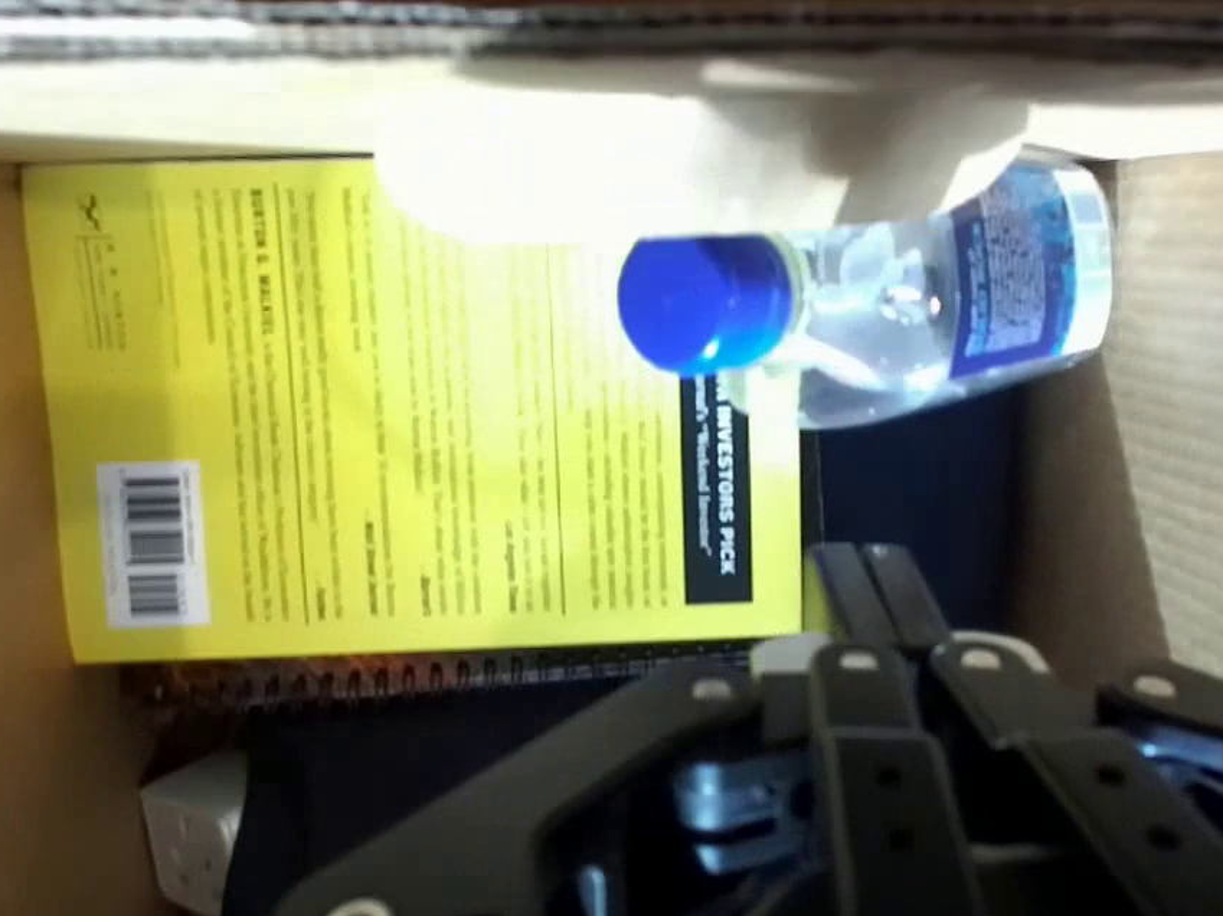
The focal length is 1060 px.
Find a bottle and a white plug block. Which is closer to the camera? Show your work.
Bottle: pixel (889, 324), depth: about 21.9 cm
White plug block: pixel (193, 833), depth: about 33.4 cm
Compare the depths: 21.9 < 33.4
Closer: bottle
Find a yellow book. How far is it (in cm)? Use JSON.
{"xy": [329, 432], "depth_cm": 29.6}
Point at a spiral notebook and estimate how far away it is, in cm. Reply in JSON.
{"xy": [414, 674], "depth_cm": 33.4}
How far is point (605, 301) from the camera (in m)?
0.294
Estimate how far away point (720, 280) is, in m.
0.193
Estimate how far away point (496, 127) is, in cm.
15.1
